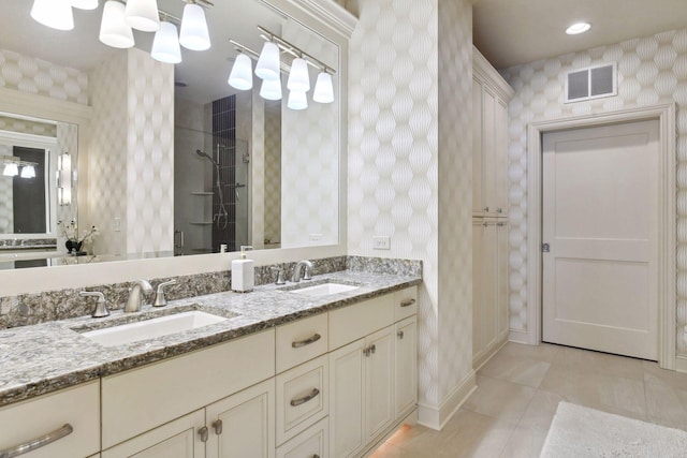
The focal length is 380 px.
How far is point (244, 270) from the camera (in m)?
1.793
